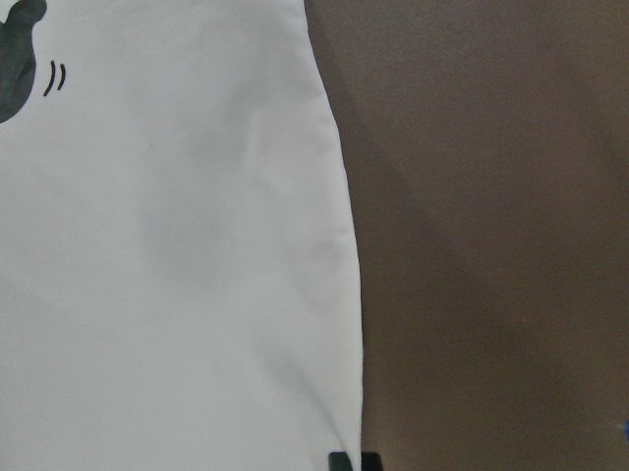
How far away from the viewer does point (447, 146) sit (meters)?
0.220 metres.

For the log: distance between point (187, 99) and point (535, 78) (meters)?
0.178 metres.

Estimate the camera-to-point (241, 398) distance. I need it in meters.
0.229 metres.

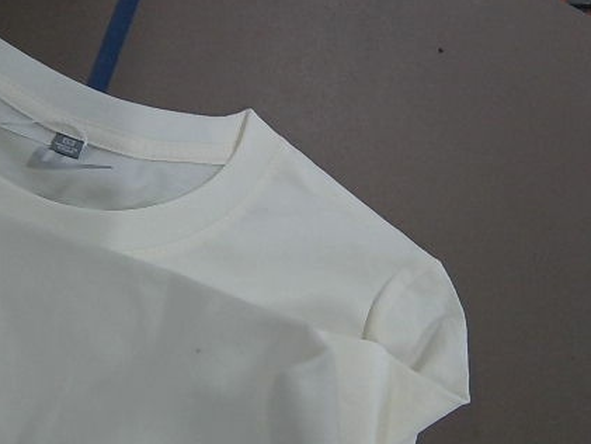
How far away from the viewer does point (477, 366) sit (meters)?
0.388 metres.

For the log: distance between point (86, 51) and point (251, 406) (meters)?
0.195 metres.

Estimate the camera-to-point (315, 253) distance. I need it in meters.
0.361 metres.

